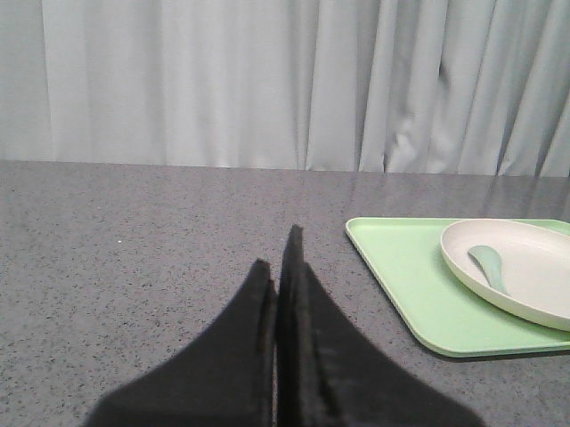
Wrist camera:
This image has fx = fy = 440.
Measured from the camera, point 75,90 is 71.7cm away.
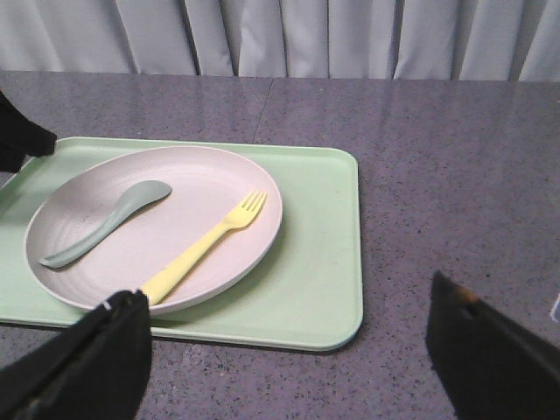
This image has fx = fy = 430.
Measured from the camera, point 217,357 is 31.3cm away.
